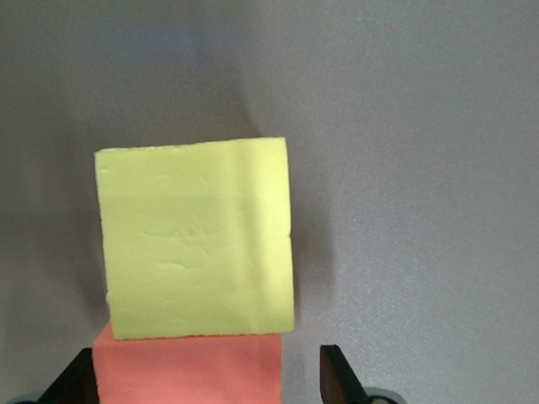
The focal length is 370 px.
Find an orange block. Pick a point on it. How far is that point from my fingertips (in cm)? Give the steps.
Where the fingertips would meet: pixel (212, 351), depth ≈ 16.4 cm
Orange block: pixel (189, 388), depth ≈ 12.5 cm
Forward = object depth - fingertip depth = 12.5 - 16.4 = -3.9 cm
Right of the fingertips ≈ -0.5 cm
Down from the fingertips ≈ -0.1 cm
Distance = √(forward² + right² + down²) = √((-3.9)² + (-0.5)² + (-0.1)²) = 3.9 cm
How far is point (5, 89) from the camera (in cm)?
17.1
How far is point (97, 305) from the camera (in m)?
0.181
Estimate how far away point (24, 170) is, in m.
0.175
